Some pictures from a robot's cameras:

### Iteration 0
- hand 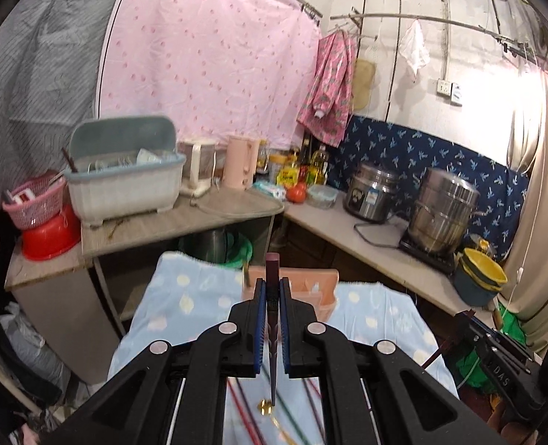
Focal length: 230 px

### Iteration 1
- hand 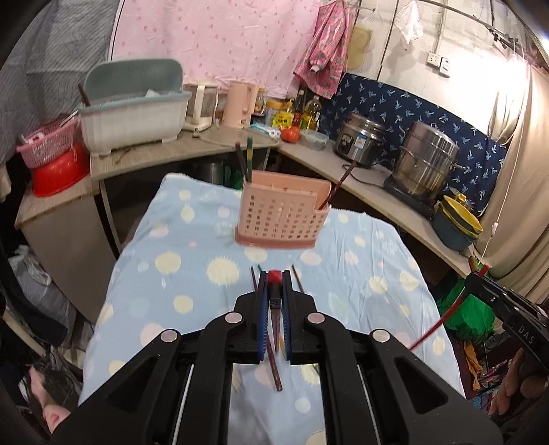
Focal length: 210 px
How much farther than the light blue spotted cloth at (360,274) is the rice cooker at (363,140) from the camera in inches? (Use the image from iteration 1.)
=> Close to 19.8 inches.
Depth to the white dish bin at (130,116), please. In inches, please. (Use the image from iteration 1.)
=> Maybe 18.7 inches.
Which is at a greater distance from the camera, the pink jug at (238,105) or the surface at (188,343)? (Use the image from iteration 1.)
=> The pink jug at (238,105) is further.
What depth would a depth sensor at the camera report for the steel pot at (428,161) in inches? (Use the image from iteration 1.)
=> The depth is 26.7 inches.
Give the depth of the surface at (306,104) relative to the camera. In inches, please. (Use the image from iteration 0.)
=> Maybe 45.5 inches.
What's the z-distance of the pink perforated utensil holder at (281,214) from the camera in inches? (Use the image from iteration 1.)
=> I'd say 16.1 inches.
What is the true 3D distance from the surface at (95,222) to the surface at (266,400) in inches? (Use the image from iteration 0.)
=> Around 26.0 inches.
